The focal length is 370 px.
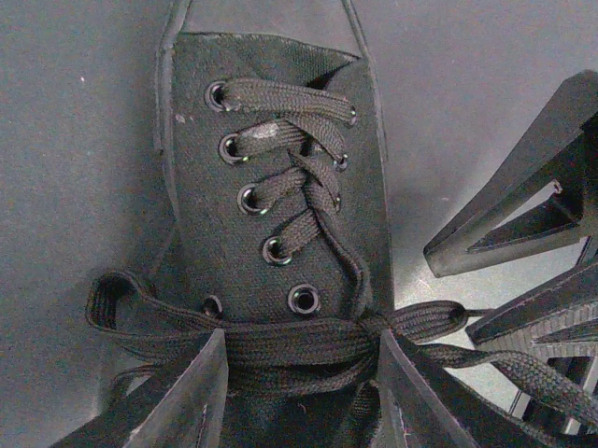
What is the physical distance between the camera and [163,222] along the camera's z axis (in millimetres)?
140

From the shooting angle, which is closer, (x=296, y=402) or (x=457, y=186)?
(x=296, y=402)

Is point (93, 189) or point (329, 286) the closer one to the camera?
point (329, 286)

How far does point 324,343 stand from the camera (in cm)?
9.4

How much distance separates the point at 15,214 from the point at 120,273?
0.129 ft

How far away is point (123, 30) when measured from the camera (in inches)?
5.60

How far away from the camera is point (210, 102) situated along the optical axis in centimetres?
10.8

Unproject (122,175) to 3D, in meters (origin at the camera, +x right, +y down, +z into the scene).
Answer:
(-0.066, -0.019, 0.136)

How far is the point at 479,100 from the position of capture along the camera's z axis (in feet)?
0.706

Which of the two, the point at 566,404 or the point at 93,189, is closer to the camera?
the point at 566,404

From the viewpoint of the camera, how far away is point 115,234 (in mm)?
133

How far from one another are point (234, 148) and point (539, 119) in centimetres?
10.4

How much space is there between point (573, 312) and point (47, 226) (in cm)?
16.4

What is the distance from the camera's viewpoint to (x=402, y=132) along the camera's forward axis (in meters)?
0.190

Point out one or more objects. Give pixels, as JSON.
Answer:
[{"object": "laces", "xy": [280, 341]}]

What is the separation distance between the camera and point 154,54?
0.146 metres

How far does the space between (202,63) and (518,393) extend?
0.227 metres

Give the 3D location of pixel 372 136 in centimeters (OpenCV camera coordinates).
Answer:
(2.7, -3.4, 13.7)
